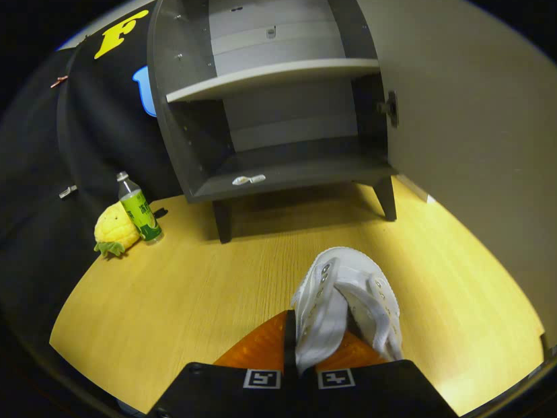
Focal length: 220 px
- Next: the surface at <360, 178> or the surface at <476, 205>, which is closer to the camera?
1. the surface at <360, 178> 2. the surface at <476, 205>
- 2.
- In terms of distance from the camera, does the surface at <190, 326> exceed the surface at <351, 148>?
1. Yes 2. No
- 2.
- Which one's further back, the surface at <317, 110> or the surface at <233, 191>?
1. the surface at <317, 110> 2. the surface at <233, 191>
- 1.
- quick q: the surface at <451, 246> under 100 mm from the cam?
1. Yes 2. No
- 2.
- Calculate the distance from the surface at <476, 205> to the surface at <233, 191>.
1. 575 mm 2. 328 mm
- 2.
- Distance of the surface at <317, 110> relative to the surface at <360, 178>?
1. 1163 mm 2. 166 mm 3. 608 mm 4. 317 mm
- 4.
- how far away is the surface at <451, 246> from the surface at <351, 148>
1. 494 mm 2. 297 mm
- 2.
